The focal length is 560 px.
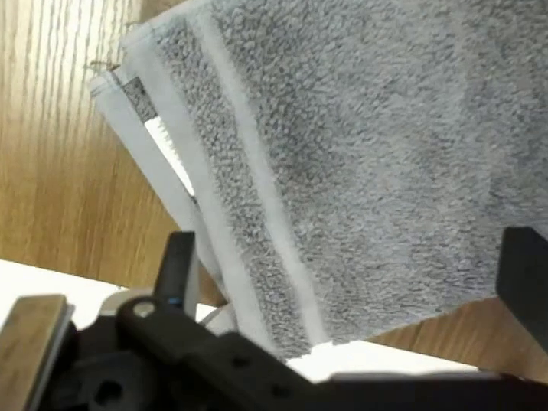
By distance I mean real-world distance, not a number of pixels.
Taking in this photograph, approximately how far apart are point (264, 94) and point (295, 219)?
0.058 metres

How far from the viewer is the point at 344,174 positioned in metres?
0.247

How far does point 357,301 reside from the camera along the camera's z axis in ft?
0.905

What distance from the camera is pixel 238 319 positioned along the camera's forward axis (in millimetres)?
273

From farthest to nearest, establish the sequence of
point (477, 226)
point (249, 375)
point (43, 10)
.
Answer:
1. point (477, 226)
2. point (43, 10)
3. point (249, 375)

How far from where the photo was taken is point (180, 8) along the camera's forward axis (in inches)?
8.78

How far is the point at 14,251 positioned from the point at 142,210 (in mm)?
72

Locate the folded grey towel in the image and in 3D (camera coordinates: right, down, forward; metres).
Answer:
(423, 127), at (0.063, -0.033, 0.238)

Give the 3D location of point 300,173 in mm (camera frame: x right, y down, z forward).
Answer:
(11, -14, 247)

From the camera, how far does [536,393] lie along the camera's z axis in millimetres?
95

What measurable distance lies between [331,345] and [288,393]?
0.214 meters

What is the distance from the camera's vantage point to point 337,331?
28.1cm

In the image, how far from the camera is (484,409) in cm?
9.0

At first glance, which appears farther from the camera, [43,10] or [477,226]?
[477,226]

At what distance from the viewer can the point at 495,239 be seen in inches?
10.20

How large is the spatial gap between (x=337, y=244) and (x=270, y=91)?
0.253 ft

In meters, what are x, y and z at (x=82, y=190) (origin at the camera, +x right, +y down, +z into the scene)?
(-0.091, -0.007, 0.265)

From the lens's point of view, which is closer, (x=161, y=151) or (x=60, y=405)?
(x=60, y=405)
